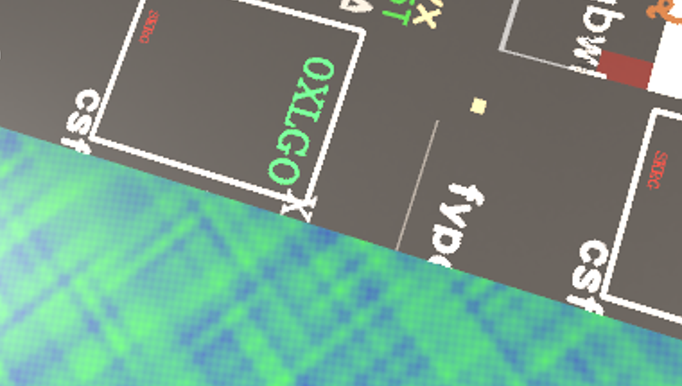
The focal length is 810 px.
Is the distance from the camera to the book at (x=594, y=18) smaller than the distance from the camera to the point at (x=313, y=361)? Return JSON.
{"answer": true}

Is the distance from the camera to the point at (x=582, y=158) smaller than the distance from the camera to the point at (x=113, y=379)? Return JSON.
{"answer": true}

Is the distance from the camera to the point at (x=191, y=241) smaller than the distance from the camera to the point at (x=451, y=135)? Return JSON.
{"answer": false}

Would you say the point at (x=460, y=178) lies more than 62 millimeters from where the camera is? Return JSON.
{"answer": true}

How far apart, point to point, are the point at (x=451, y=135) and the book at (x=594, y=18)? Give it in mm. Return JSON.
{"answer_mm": 24}

